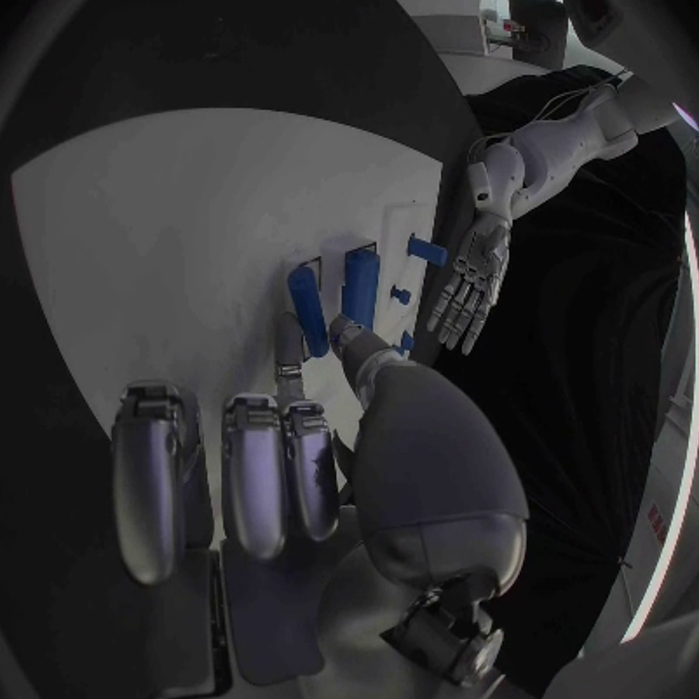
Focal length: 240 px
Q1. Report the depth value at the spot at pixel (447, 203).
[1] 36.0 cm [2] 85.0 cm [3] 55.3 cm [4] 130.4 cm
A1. [1]

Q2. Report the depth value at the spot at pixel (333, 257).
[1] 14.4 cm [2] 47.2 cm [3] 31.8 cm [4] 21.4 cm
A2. [1]

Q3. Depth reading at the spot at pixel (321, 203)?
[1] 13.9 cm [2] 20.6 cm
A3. [1]

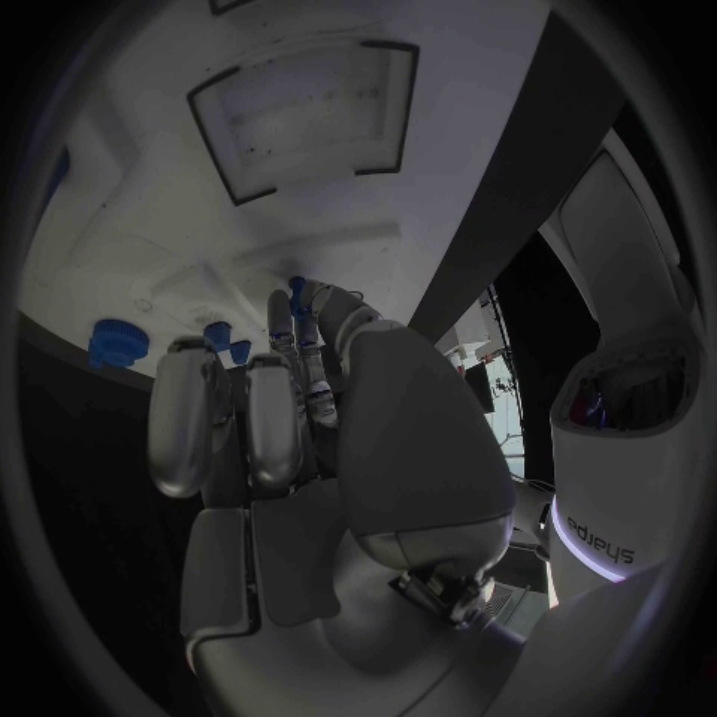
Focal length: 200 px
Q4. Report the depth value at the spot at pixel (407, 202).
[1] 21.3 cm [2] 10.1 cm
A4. [2]

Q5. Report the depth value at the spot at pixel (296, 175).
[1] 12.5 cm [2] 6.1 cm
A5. [2]

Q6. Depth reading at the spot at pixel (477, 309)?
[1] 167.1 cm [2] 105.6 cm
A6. [1]

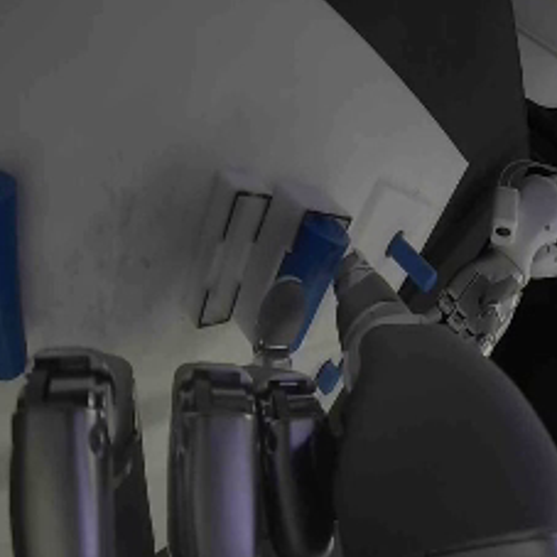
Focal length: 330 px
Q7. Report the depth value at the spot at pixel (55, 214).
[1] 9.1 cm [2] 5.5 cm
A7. [1]

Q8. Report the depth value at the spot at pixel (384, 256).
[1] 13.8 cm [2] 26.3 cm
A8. [2]

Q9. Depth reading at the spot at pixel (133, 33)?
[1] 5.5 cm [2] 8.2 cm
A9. [2]

